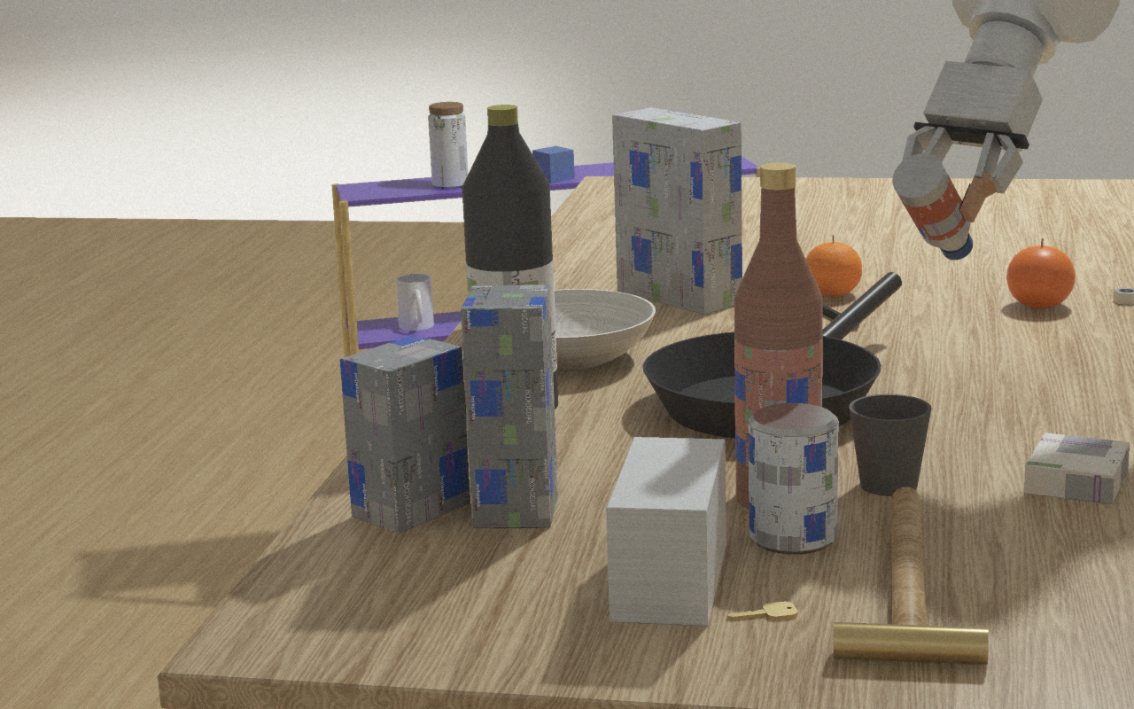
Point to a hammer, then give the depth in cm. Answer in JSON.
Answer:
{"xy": [909, 607], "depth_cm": 139.0}

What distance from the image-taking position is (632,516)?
1.412 meters

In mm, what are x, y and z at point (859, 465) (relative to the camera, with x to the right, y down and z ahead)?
(262, 100, 1676)

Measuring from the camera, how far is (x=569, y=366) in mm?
2024

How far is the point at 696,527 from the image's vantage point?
55.33 inches

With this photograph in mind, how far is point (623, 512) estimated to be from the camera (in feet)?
4.632

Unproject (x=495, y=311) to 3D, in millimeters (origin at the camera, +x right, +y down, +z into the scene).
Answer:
(-60, -36, 1568)

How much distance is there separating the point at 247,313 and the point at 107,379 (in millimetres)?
667

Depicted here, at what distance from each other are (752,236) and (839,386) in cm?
67.7

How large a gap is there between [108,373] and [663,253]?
3144 mm

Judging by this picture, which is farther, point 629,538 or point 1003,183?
point 1003,183

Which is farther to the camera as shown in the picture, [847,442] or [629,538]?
[847,442]

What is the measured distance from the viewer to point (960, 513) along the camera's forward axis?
1.622 m

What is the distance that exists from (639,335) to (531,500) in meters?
0.452

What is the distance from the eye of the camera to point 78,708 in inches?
128.16

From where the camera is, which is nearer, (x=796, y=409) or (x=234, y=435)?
(x=796, y=409)

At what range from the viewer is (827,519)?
1548 millimetres

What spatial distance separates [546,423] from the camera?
1594 mm
